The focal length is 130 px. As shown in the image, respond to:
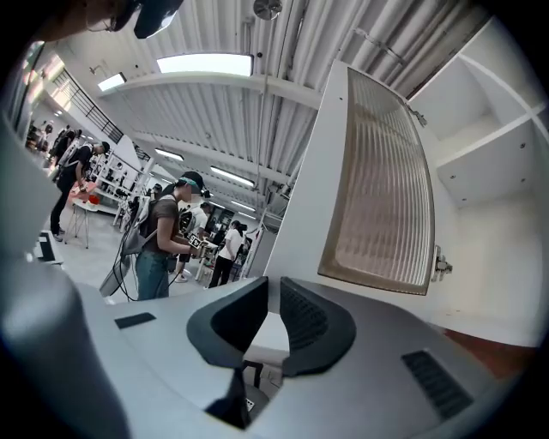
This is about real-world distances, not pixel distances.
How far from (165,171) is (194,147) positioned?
2.04m

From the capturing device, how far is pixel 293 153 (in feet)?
7.18

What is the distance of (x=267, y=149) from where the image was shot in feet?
7.63

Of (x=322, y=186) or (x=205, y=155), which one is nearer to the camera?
(x=322, y=186)

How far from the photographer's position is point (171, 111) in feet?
5.68

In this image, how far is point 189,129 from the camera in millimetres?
2226

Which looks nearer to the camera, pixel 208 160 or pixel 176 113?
pixel 176 113

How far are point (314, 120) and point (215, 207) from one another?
3833 mm

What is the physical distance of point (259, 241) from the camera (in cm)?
219.1

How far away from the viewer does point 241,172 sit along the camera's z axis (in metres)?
3.43

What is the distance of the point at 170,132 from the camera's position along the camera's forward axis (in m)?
2.44

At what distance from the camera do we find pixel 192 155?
123.08 inches

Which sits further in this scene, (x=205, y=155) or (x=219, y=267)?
(x=205, y=155)

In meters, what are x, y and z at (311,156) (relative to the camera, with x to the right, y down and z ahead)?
(0.040, -0.063, 0.130)

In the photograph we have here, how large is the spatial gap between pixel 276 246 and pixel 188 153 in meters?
4.18

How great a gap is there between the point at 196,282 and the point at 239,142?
3109mm

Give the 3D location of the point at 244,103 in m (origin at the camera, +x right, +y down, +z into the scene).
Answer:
(-0.410, -1.560, 1.454)

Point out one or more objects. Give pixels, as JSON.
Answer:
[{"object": "metal hinge", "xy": [442, 263]}, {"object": "cabinet door", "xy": [377, 171]}]
